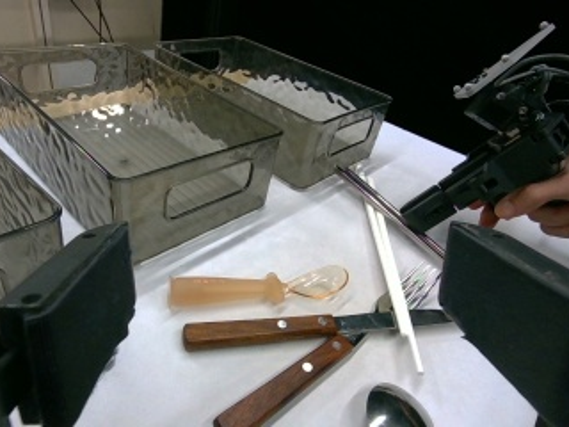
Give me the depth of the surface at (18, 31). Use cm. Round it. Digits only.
131
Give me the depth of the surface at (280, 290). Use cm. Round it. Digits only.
27
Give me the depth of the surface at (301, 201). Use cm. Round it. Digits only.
38
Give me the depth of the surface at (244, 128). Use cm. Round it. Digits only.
35
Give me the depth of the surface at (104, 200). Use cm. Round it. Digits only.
24
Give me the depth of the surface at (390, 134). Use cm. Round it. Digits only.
57
